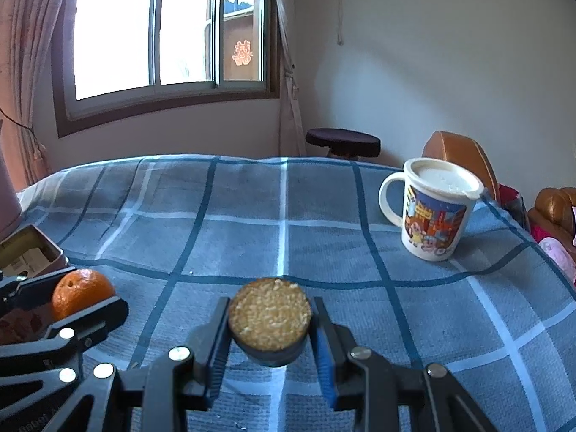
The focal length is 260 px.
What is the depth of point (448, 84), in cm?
148.3
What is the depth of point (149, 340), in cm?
17.4
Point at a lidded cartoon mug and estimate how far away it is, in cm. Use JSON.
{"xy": [432, 211], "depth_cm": 22.4}
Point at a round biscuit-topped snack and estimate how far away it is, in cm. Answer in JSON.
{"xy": [270, 315], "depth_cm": 10.0}
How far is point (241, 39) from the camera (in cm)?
168.2
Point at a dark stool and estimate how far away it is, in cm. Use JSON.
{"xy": [342, 139], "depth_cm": 179.4}
